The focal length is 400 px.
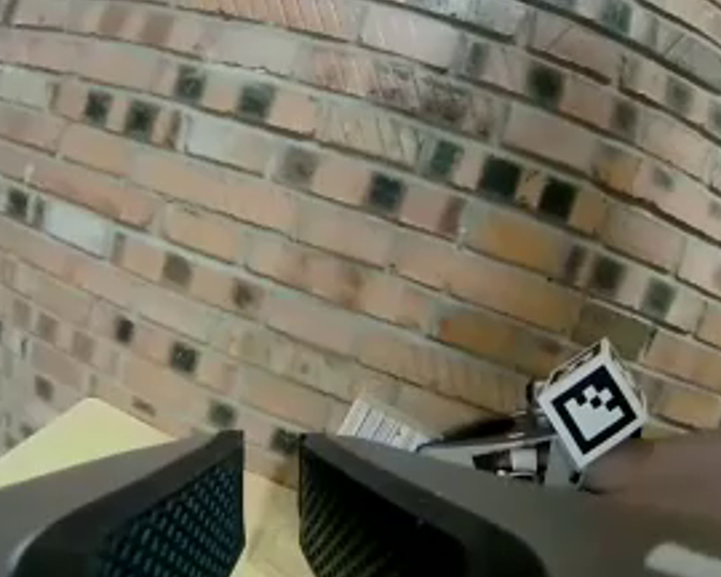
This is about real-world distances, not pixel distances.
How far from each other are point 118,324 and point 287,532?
1.195 ft

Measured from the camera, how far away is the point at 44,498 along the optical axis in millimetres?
55

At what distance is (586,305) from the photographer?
0.499m

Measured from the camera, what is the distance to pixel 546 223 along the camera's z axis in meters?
0.475

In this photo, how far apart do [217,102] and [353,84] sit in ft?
0.557

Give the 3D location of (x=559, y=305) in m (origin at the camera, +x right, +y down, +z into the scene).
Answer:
(0.247, 0.024, 0.499)

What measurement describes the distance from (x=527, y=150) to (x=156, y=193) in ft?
1.526

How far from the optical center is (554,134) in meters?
0.450

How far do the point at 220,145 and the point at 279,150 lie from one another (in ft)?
0.250

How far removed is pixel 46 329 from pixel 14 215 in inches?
7.77

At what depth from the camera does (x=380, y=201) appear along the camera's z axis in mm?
471

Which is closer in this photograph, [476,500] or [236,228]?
[476,500]

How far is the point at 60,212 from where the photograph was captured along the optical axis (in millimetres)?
478

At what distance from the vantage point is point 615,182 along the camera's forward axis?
1.516 feet

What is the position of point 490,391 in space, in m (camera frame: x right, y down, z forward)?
(0.168, 0.133, 0.526)

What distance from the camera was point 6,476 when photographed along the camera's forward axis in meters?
0.341

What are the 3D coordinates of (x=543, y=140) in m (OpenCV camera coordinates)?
(0.219, -0.167, 0.452)

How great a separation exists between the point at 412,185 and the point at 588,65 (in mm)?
264

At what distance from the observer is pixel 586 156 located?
455 mm

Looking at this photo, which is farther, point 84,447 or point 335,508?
point 84,447

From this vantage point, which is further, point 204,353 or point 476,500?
point 204,353
